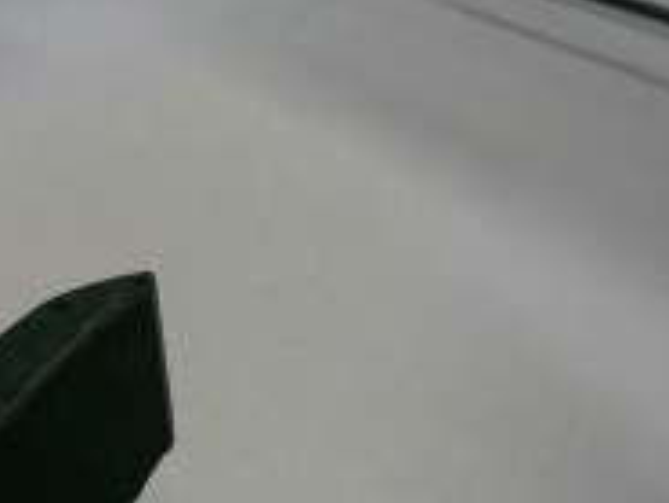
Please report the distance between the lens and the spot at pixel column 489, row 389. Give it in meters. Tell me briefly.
From the lens, the spot at pixel column 489, row 389 is about 0.175 meters away.

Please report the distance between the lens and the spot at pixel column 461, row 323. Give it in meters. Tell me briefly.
From the lens, the spot at pixel column 461, row 323 is about 0.188 meters away.

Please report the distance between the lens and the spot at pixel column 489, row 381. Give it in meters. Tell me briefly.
From the lens, the spot at pixel column 489, row 381 is about 0.176 meters away.

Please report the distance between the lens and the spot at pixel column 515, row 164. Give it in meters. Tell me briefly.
From the lens, the spot at pixel column 515, row 164 is about 0.216 meters away.

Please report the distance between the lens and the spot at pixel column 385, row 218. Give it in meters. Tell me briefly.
From the lens, the spot at pixel column 385, row 218 is about 0.218 meters away.

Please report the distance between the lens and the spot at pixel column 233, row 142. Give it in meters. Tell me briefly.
From the lens, the spot at pixel column 233, row 142 is about 0.259 meters away.

